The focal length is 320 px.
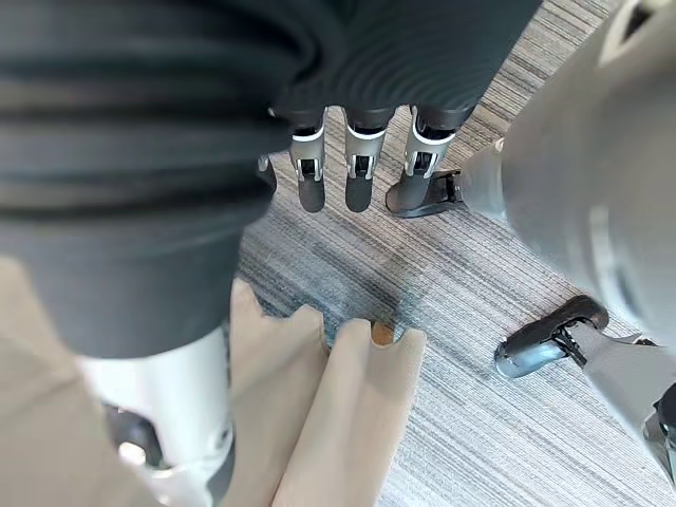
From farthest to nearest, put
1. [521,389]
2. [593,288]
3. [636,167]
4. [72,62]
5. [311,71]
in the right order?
[521,389] → [593,288] → [636,167] → [311,71] → [72,62]

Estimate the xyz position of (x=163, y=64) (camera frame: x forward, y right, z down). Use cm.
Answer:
(4.3, -2.2, -2.7)

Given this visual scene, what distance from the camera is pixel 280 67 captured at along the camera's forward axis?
0.180ft

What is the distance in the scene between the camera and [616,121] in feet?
0.325

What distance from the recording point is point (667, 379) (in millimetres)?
295

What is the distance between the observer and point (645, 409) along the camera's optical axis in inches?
11.77

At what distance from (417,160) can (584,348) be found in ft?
1.551

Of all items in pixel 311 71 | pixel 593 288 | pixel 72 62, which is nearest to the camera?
pixel 72 62

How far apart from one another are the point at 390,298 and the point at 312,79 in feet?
1.799

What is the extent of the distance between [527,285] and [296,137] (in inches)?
21.79

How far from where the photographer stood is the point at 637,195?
0.317 ft

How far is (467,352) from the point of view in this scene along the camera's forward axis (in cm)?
58.2

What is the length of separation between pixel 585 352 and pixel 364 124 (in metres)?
0.505

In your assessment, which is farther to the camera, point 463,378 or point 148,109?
point 463,378

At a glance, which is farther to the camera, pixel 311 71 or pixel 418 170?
pixel 418 170

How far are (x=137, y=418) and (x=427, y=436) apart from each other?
66.4 cm

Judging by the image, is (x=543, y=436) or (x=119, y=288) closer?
(x=119, y=288)

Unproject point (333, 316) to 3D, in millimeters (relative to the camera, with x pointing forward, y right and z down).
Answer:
(616, 8, 97)

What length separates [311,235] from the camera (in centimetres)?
60.8

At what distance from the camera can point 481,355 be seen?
1.898 ft

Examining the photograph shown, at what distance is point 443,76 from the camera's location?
75 mm

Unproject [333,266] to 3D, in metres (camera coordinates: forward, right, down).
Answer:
(0.607, 0.008, 0.001)
